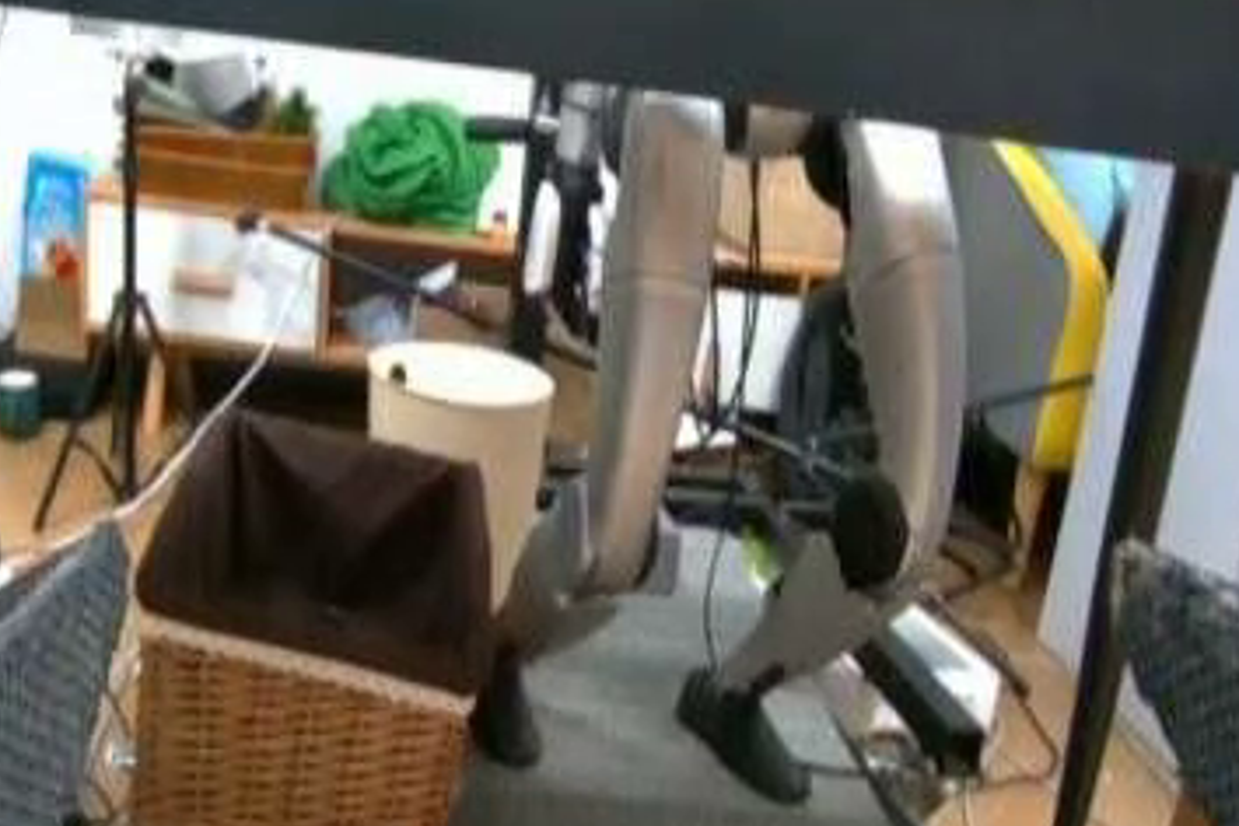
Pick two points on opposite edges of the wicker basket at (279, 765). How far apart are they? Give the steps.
Actual size ≈ 28.7 cm
Edge pixels: (139, 728), (450, 810)
Apparent size = √((450 - 139)² + (810 - 728)²) = 322 px
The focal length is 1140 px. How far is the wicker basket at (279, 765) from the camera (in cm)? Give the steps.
Distance = focal length · actual size / apparent size = 1140 · 28.7 / 322 = 101.6 cm
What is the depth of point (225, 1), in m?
0.258
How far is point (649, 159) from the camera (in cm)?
105.4
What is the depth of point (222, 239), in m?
2.301
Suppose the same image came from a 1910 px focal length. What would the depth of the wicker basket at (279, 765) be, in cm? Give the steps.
Distance = focal length · actual size / apparent size = 1910 · 28.7 / 322 = 170.2 cm
